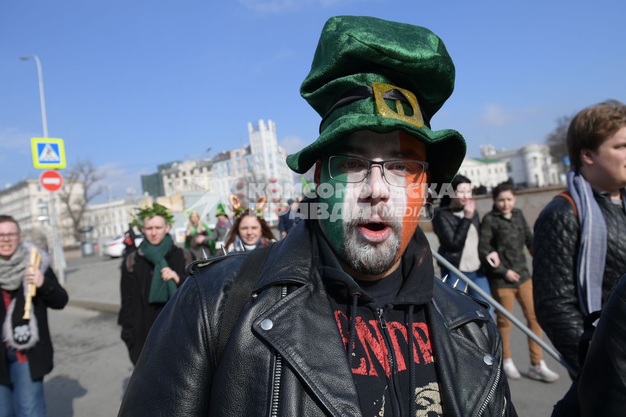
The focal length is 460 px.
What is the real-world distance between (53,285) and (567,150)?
4.21 meters

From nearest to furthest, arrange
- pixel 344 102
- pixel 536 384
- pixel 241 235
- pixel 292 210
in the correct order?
1. pixel 344 102
2. pixel 292 210
3. pixel 536 384
4. pixel 241 235

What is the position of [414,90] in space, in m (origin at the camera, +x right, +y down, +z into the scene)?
(0.35, -0.41, 1.56)

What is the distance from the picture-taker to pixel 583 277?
7.17 ft

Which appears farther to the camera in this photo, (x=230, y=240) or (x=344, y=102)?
(x=230, y=240)

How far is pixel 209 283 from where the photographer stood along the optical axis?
53.4 inches

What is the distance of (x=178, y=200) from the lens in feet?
159

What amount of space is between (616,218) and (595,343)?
3.73 ft

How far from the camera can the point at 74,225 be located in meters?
55.2

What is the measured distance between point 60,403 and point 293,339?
5.42 meters

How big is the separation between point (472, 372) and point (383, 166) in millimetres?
703

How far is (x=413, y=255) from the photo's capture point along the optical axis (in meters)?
1.61

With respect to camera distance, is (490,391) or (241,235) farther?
(241,235)

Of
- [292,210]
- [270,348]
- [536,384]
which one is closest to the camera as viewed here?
[270,348]

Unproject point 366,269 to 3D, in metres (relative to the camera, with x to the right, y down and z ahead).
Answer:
(0.17, 0.19, 1.46)

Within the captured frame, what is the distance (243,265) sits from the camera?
142 cm

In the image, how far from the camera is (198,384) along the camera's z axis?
3.98 feet

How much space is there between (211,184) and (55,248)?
11077 millimetres

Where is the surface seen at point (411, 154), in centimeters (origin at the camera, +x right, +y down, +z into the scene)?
(33, -18, 154)

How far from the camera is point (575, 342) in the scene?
2.09 meters

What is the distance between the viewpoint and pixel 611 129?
222 cm

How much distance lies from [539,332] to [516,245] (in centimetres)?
111

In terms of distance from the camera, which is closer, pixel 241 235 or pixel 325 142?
pixel 325 142
